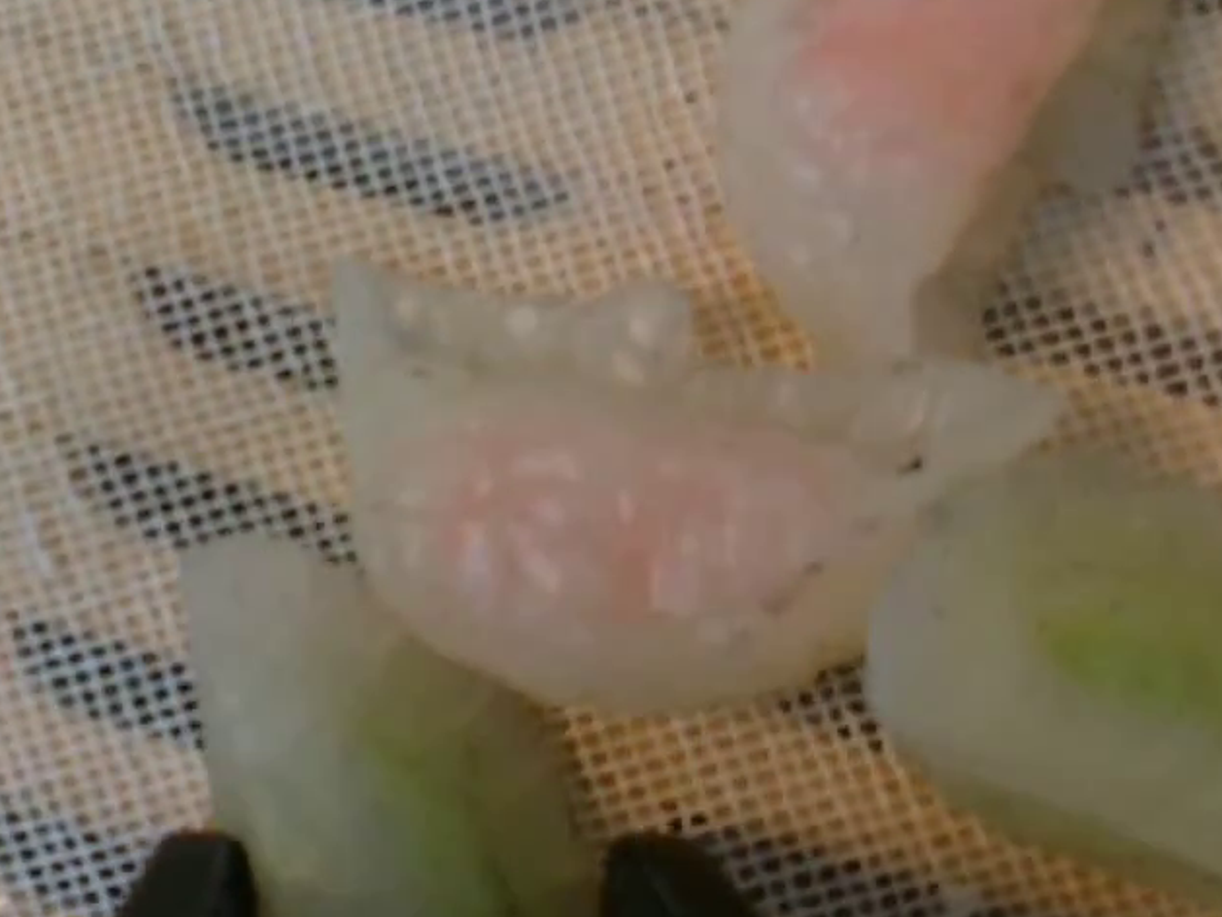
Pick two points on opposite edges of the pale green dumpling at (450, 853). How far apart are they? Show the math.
Real size ~ 2.2 cm
Opposite edges: (252, 882), (587, 834)
Size in the image = sqrt((587 - 252)**2 + (882 - 834)**2) = 338 px
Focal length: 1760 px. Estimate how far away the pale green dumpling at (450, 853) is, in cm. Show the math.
Depth = focal length * real size / size in the image = 1760 * 2.2 / 338 = 11.5 cm
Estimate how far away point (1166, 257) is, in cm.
11.6
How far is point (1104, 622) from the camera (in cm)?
10.4
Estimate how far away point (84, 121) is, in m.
0.127
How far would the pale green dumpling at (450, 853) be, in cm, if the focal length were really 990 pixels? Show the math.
Depth = focal length * real size / size in the image = 990 * 2.2 / 338 = 6.4 cm
